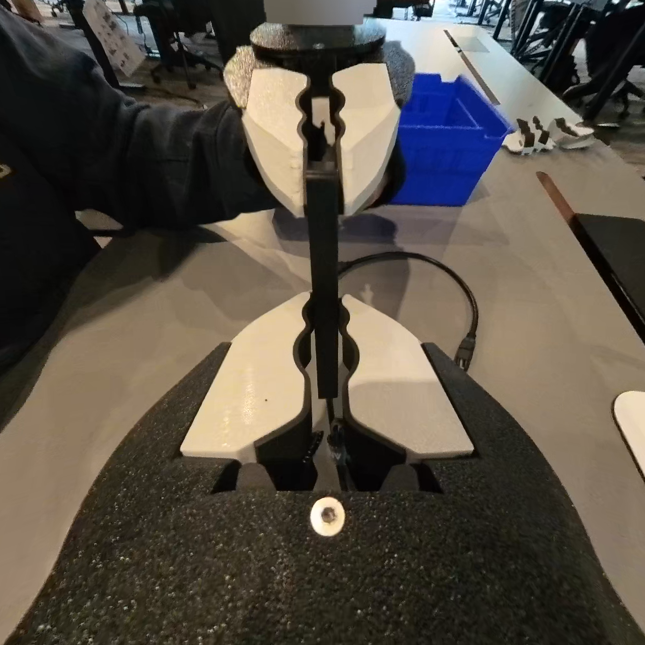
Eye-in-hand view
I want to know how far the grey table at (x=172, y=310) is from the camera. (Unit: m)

0.285

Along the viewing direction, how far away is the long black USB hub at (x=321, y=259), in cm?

10.8

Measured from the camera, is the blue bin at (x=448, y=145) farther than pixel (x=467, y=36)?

no

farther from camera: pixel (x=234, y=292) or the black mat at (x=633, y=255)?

black mat at (x=633, y=255)

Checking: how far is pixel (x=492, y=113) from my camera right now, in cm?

34.8

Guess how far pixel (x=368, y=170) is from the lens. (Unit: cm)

10.5

